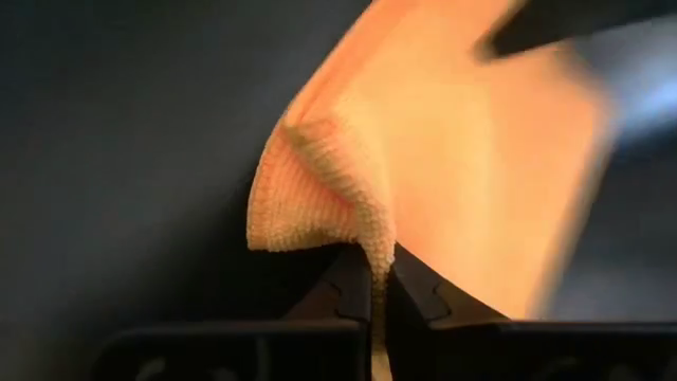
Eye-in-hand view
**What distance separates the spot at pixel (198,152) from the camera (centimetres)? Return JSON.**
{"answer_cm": 12.8}

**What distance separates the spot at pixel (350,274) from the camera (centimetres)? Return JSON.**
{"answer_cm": 7.7}

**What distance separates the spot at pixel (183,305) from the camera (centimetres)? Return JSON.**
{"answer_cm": 11.9}

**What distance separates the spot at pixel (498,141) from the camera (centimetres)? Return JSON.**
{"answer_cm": 16.0}

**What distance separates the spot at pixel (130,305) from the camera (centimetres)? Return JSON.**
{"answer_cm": 11.3}

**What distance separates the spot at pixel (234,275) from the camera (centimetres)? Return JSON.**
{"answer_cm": 12.6}

